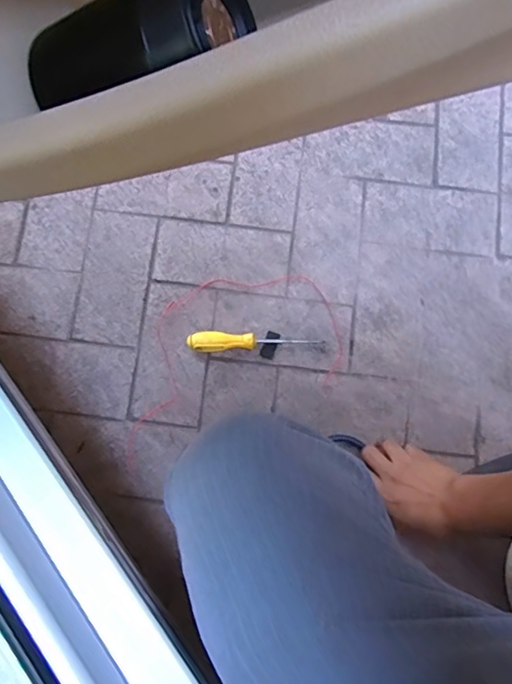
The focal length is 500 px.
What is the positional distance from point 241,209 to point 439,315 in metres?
0.33

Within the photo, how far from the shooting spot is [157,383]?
70.8 cm

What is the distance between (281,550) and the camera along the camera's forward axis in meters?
0.33

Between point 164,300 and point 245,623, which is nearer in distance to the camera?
point 245,623

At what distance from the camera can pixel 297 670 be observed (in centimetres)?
31.7

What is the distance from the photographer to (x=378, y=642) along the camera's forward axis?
32.6cm

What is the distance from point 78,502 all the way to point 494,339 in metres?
0.60

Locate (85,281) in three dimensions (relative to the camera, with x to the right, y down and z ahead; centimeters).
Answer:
(-25.3, -8.9, 74.3)

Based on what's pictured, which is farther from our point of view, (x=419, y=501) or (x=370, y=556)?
(x=419, y=501)

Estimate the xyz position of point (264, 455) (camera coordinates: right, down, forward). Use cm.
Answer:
(0.6, 7.9, 34.7)

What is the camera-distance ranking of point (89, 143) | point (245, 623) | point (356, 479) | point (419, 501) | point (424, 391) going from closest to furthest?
point (89, 143)
point (245, 623)
point (356, 479)
point (419, 501)
point (424, 391)

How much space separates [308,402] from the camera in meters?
0.70

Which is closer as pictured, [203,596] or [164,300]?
[203,596]

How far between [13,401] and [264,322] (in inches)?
14.64

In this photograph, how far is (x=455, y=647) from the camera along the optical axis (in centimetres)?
33.6

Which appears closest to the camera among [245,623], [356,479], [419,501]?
[245,623]

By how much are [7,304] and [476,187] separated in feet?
2.39

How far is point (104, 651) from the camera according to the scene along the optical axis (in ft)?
1.24

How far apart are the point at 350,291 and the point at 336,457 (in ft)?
1.31

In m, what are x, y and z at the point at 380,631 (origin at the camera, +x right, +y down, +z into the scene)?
(0.081, 0.189, 0.328)

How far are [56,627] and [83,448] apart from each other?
1.170 feet

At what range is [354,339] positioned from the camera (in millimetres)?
720

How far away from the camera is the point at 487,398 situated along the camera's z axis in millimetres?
706
